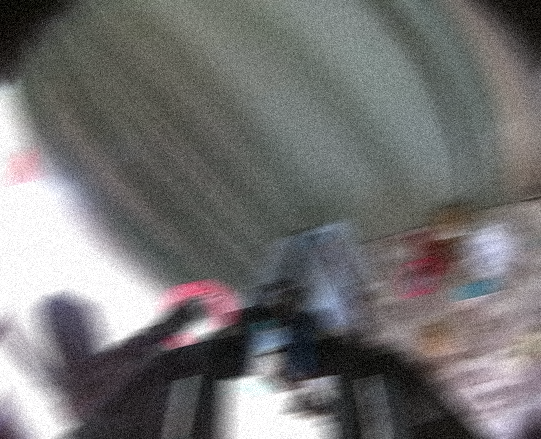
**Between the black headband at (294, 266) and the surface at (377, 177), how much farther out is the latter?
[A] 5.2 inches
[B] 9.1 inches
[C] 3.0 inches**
[B]

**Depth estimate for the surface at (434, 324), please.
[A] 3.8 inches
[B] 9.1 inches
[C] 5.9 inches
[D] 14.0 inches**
[B]

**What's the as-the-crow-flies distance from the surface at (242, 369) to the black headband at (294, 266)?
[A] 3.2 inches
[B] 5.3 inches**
[A]

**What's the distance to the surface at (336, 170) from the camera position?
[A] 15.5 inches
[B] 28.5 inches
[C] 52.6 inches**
[A]

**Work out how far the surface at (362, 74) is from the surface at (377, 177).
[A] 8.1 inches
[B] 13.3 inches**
[A]

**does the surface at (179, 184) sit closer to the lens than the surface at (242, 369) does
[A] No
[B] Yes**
[A]

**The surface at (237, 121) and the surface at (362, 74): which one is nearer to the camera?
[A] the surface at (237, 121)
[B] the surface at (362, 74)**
[B]

